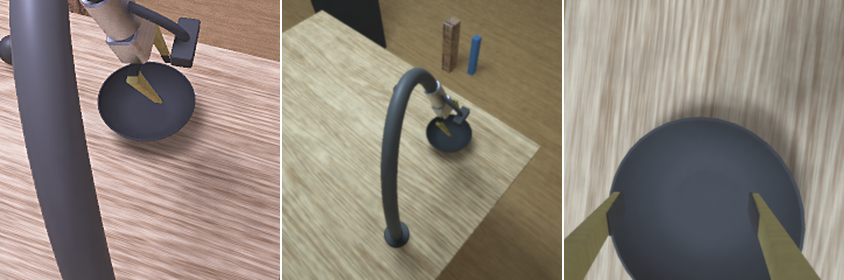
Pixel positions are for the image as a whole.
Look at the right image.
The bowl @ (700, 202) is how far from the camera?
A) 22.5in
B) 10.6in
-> B) 10.6in
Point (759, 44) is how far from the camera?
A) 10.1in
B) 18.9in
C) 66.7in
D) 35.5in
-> A) 10.1in
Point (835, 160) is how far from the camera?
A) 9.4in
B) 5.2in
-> A) 9.4in
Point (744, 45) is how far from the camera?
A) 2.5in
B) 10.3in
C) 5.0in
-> B) 10.3in
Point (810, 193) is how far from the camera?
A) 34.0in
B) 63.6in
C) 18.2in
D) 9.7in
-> D) 9.7in
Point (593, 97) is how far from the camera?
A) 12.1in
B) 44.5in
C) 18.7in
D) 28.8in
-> A) 12.1in
